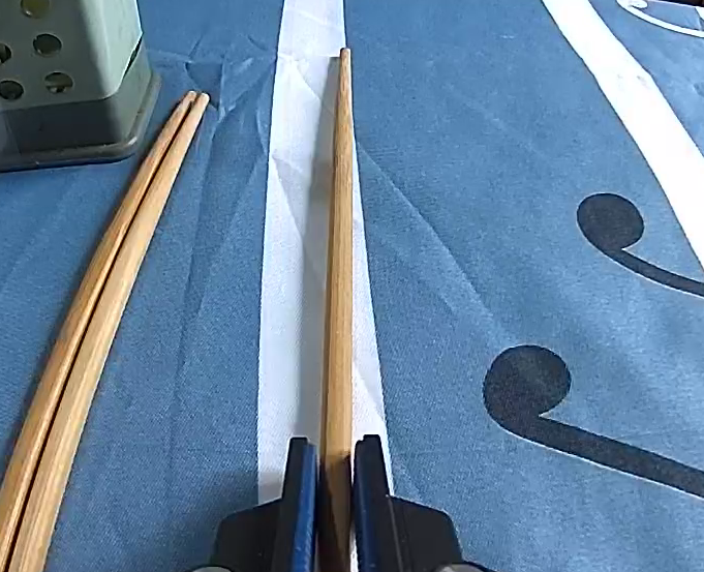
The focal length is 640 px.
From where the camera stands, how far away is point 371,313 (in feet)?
0.52

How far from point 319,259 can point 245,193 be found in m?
0.04

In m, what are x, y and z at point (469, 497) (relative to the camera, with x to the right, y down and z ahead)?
(0.025, 0.043, 0.126)

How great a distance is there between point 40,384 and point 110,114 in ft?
0.32

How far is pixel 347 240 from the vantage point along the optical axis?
0.17m

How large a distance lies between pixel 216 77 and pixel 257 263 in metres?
0.10

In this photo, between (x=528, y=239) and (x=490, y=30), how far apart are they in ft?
0.45

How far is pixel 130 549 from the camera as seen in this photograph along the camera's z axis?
0.381 feet

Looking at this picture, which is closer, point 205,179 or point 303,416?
point 303,416

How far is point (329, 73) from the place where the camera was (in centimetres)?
23.6

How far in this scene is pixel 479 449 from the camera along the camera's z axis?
0.13 m

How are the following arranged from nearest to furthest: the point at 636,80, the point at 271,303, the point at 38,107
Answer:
the point at 271,303
the point at 38,107
the point at 636,80

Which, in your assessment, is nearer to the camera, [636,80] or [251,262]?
[251,262]

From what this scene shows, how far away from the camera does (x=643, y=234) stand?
0.18 meters

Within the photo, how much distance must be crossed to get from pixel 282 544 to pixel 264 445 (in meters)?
0.05

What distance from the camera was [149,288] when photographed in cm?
16.4

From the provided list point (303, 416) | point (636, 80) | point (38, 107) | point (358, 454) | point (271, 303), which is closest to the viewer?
point (358, 454)

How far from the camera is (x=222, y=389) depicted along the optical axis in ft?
0.47

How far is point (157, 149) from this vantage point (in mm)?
195

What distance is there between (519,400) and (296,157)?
0.345ft

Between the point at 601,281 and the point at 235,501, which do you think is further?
the point at 601,281

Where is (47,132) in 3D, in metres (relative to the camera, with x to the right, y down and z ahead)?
(-0.102, -0.052, 0.193)

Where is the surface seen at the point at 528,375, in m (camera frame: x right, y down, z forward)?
(0.042, 0.021, 0.146)
